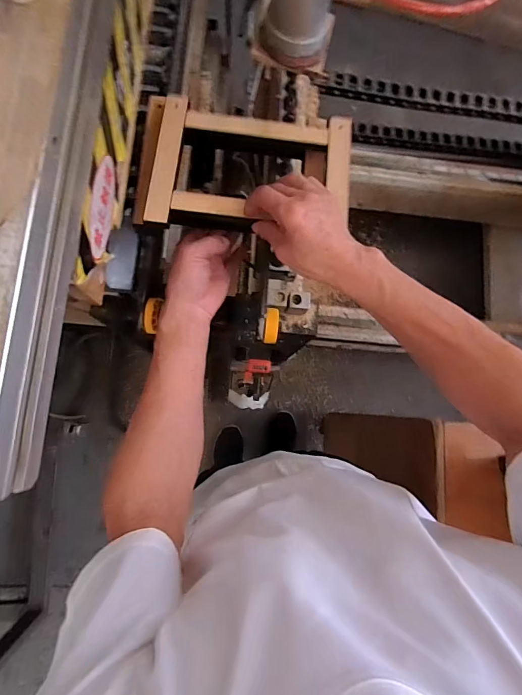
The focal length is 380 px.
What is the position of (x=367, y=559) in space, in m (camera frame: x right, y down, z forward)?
(0.073, 0.146, 0.264)

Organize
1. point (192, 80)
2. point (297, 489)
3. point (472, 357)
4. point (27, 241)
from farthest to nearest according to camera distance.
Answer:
1. point (192, 80)
2. point (297, 489)
3. point (472, 357)
4. point (27, 241)

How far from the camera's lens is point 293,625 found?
189mm

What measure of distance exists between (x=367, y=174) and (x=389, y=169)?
3.74 inches

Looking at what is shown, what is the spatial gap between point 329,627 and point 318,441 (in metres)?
1.367

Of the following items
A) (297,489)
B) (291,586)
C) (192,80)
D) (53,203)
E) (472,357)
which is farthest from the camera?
(192,80)

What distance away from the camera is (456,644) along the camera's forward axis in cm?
18.6

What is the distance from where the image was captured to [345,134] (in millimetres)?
492

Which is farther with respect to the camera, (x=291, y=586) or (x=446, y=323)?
(x=446, y=323)

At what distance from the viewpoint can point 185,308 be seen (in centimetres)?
44.7

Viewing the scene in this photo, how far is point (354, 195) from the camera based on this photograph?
5.253 ft

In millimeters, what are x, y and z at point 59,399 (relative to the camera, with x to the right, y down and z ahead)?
(-793, 206, 1515)

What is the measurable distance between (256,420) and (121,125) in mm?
1209

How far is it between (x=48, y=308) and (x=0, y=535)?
1565 millimetres

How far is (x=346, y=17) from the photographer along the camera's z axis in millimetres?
1604

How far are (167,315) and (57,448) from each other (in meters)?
1.149

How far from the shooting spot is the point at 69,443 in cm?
138.8

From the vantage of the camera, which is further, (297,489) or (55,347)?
(297,489)

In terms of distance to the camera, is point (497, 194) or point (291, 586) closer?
point (291, 586)

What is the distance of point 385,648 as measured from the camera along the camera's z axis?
0.180 m

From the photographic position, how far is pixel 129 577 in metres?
0.278

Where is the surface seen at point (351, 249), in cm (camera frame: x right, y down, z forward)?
(9.4, -10.2, 40.0)

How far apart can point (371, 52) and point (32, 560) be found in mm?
2457
